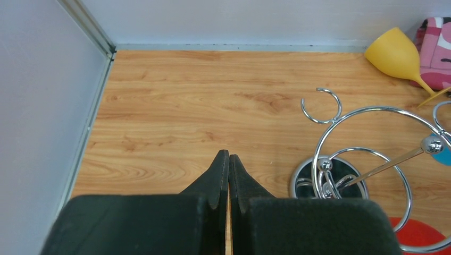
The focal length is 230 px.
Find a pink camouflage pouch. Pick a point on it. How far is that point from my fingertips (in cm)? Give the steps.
Where the fingertips would meet: pixel (228, 158), depth ≈ 14.9 cm
Pink camouflage pouch: pixel (433, 38), depth ≈ 48.6 cm
Forward = object depth − fingertip depth = 48.6 − 14.9 = 33.7 cm
Right of the fingertips ≈ 43.7 cm
Down from the fingertips ≈ -21.4 cm
Straight-line distance = √(forward² + right² + down²) = √(33.7² + 43.7² + (-21.4)²) = 59.2 cm
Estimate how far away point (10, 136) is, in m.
0.414
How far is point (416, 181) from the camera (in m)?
0.447
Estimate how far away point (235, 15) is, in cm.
54.0
